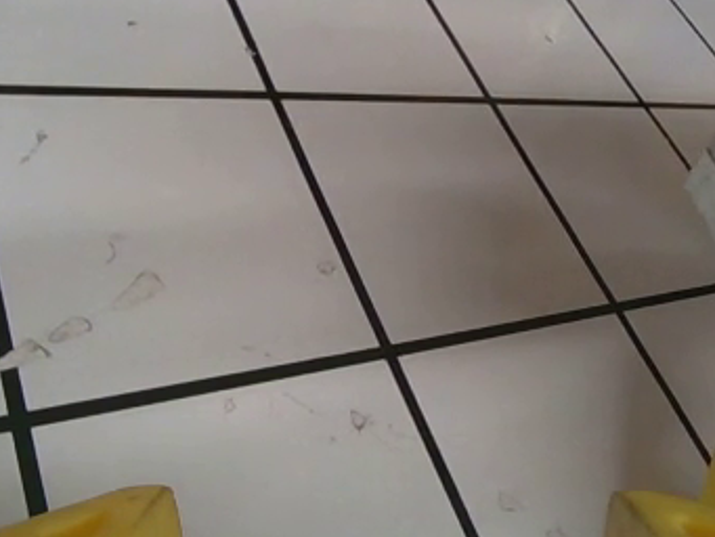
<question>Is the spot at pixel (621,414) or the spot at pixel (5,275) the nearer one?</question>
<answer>the spot at pixel (5,275)</answer>
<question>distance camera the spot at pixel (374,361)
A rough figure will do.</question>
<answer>235 mm</answer>
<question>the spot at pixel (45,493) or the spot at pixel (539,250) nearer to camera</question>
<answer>the spot at pixel (45,493)</answer>
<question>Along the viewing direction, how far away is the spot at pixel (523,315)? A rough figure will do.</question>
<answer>271 mm</answer>
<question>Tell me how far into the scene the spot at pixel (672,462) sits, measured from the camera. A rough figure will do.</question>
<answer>261 mm</answer>
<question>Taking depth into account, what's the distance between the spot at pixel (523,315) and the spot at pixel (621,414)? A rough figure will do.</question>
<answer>44 mm</answer>
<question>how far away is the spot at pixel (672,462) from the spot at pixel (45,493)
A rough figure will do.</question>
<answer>185 mm</answer>
